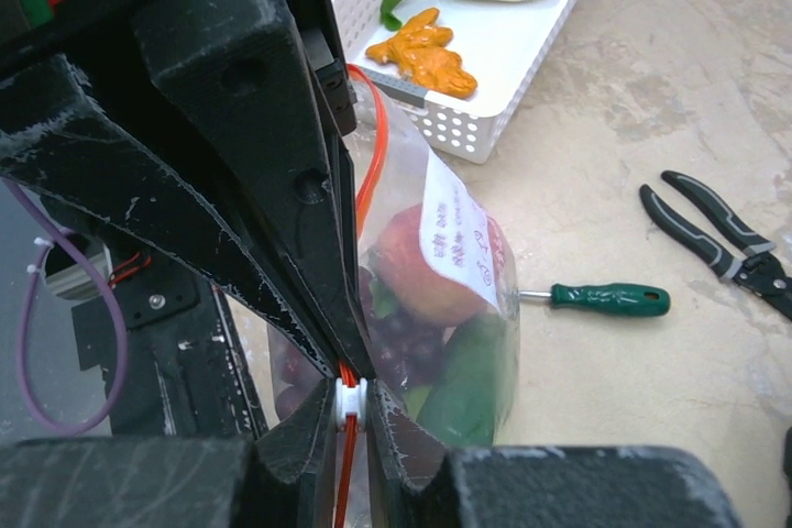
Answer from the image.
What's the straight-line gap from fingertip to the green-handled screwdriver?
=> Around 30.5 centimetres.
